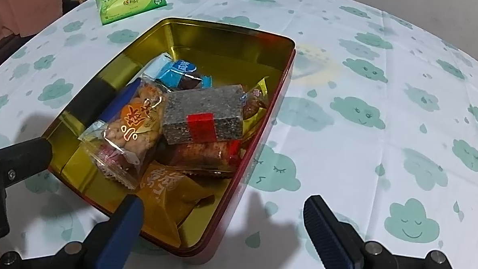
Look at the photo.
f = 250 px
If you guide a person facing the camera toward the green tissue pack by clock directions, with 12 straight ahead, is it closer to 9 o'clock or 3 o'clock?

3 o'clock

Pushed sideways the short way to the frame's border, which border does the green tissue pack hit, right or left?

Left

Compared with the green tissue pack, does the small blue packet at x=181, y=72 need the focus ring turned more toward infinity?

No

